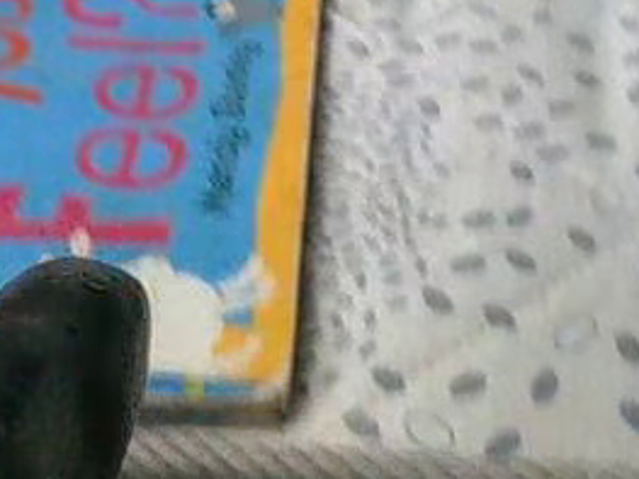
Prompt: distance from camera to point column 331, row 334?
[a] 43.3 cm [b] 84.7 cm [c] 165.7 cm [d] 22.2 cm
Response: d

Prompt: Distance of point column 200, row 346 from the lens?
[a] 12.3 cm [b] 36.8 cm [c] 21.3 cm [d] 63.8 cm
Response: c

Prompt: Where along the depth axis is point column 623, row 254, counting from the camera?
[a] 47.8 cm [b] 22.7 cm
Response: b

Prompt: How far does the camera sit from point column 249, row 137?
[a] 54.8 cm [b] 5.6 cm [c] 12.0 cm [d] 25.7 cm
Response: d

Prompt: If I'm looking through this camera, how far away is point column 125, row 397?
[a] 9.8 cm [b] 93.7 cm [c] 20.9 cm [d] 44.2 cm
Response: a

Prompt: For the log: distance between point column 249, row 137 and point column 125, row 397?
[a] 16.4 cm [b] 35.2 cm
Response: a

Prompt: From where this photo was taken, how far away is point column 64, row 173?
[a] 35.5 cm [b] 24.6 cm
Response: b

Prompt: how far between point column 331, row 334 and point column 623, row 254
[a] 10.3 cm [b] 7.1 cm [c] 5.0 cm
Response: b

